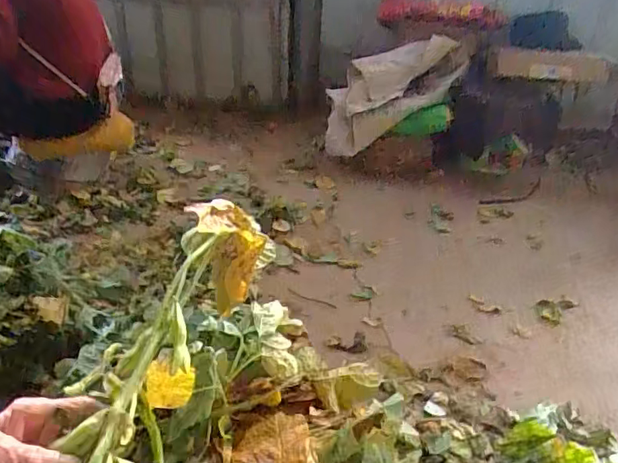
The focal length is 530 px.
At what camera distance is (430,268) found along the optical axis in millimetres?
1324

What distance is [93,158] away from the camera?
161.5cm

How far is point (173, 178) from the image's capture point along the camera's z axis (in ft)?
5.835

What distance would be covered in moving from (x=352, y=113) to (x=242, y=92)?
543mm

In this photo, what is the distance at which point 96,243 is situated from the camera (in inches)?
53.65

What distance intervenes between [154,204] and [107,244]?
0.273 m

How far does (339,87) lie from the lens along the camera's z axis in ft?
5.680

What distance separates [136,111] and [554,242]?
180.2 cm

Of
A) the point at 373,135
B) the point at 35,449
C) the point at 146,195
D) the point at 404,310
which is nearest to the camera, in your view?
the point at 35,449

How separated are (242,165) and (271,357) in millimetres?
1361

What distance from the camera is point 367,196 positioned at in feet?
5.375

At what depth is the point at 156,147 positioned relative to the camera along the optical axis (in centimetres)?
193.9

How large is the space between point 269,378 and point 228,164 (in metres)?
1.494

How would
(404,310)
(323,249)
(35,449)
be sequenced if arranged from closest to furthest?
(35,449)
(404,310)
(323,249)

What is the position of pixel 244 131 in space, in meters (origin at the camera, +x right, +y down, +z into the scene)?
(-0.250, -0.387, 2.041)

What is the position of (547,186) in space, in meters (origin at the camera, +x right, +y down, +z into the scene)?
(0.807, -0.154, 1.844)

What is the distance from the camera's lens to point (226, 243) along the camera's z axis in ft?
1.894

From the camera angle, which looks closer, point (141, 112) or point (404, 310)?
point (404, 310)

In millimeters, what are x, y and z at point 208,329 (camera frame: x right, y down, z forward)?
(-138, 134, 719)

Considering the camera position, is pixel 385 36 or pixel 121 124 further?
pixel 385 36

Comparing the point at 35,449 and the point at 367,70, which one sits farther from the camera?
the point at 367,70

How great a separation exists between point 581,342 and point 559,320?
0.245 ft

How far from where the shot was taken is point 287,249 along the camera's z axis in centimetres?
137.4
